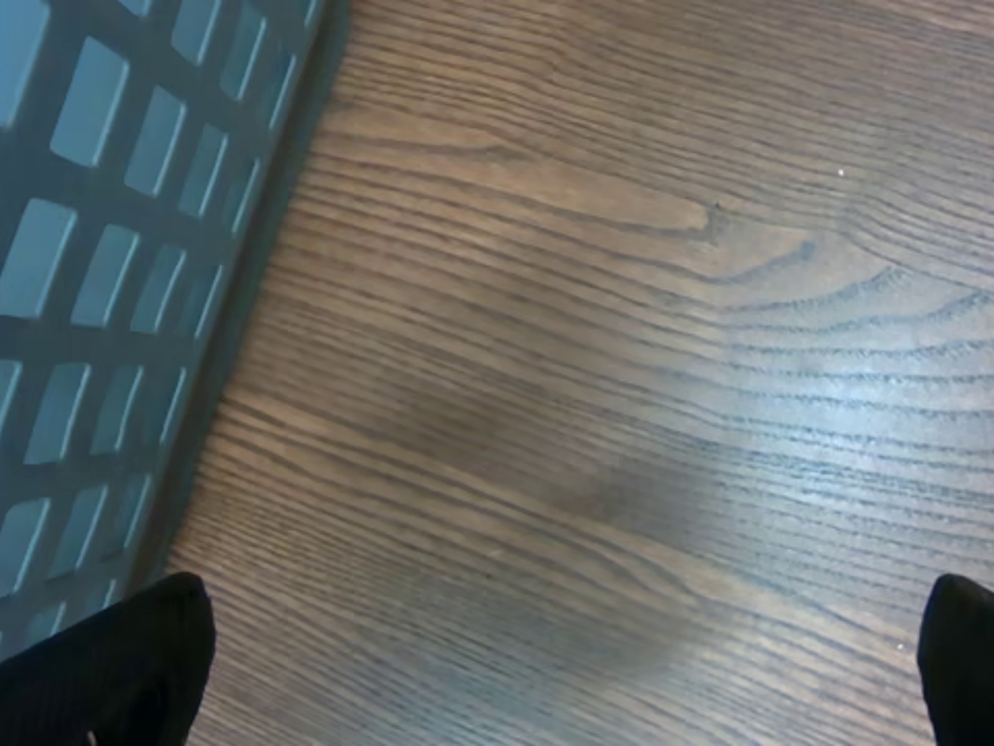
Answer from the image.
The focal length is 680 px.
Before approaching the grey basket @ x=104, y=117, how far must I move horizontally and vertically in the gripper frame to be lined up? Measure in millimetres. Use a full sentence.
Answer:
The sideways and vertical offset from the gripper's axis to the grey basket @ x=104, y=117 is 102 millimetres left and 58 millimetres up.
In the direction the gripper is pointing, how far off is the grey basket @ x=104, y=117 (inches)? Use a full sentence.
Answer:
To be level with the grey basket @ x=104, y=117, the gripper must still advance 3.6 inches.
